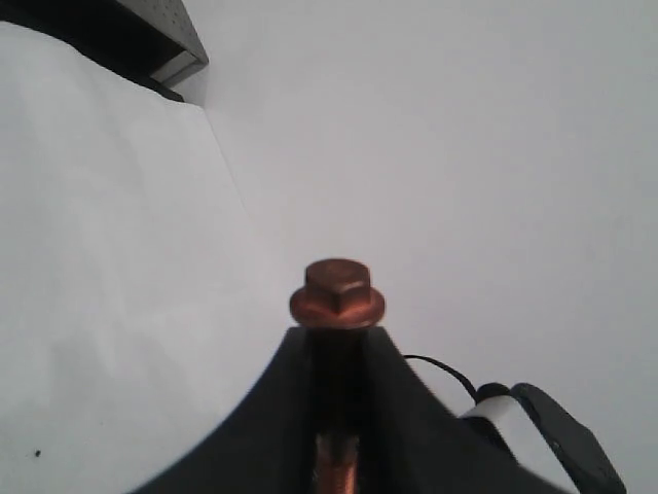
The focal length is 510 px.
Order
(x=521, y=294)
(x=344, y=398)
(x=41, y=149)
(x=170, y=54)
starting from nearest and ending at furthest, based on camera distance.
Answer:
(x=344, y=398) → (x=41, y=149) → (x=521, y=294) → (x=170, y=54)

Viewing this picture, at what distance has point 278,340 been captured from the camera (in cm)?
70.8

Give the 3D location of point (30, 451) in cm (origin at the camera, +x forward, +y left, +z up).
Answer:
(30.3, 17.7, -13.4)

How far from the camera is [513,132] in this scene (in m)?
0.688

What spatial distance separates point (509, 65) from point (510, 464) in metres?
0.706

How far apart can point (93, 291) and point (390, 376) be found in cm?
38.7

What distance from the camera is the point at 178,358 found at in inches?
18.86

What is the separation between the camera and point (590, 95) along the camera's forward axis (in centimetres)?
66.0

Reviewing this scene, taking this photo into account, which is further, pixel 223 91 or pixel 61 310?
pixel 223 91

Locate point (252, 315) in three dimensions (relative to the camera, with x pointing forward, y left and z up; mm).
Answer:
(669, 102, -119)

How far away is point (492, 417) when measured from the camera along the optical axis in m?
0.210

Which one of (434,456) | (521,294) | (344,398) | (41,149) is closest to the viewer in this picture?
(434,456)

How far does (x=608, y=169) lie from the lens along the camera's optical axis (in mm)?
653

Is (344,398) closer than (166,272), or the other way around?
(344,398)

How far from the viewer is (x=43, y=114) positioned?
0.467 m

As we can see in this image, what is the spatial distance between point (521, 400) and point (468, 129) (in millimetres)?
545

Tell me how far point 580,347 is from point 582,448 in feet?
1.673

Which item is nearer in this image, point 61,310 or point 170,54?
point 61,310

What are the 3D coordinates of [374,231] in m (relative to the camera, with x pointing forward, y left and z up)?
(0.745, -0.066, -0.009)

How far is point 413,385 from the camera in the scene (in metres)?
0.088

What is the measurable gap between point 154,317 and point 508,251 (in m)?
0.459

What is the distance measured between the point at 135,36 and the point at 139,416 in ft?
1.664

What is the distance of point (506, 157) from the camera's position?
690mm
